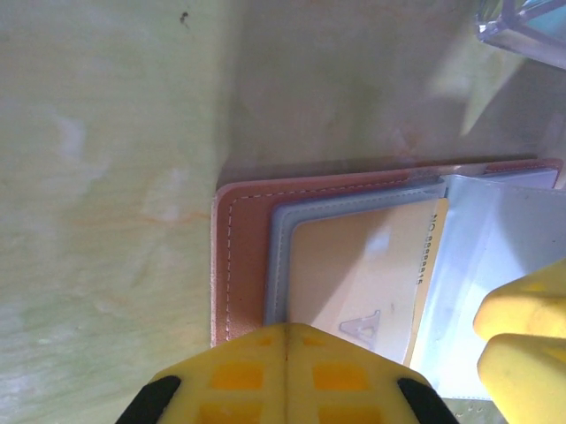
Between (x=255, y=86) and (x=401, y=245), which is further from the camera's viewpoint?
(x=401, y=245)

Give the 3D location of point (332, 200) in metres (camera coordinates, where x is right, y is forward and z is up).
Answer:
(0.013, 0.088, 0.003)

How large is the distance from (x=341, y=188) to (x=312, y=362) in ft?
0.143

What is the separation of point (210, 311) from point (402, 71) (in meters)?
0.080

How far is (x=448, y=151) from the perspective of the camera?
0.379 ft

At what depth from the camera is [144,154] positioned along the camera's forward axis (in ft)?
0.216

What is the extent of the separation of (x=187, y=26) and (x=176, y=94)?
0.012 meters

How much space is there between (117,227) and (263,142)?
0.116 ft

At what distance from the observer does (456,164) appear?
0.393ft

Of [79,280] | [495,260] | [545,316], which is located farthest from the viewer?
[495,260]

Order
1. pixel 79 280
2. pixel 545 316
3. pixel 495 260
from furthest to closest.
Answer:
pixel 495 260 → pixel 545 316 → pixel 79 280

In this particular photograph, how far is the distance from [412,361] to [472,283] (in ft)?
0.130

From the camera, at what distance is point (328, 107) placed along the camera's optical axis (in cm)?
8.4

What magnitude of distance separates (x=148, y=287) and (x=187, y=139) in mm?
34

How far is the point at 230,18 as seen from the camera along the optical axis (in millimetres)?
65

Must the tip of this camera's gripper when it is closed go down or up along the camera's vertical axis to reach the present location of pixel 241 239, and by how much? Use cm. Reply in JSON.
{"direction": "up", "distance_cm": 2.3}

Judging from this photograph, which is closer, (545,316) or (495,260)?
(545,316)

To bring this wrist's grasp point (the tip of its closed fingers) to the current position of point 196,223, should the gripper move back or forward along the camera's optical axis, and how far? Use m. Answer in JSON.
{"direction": "back", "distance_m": 0.018}

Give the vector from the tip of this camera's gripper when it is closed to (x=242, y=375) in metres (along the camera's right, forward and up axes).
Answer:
(-0.009, -0.029, -0.002)

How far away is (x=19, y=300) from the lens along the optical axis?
0.064 metres

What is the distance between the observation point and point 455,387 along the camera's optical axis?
15.0cm

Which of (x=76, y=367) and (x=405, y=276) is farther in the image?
(x=405, y=276)

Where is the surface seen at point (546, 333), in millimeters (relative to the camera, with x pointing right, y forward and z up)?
(74, 97, -34)

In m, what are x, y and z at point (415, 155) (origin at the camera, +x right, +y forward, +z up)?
(0.041, 0.107, 0.018)

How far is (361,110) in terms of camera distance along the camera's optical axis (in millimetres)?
89

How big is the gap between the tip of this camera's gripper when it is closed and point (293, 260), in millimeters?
20

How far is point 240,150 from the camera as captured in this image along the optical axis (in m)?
0.076
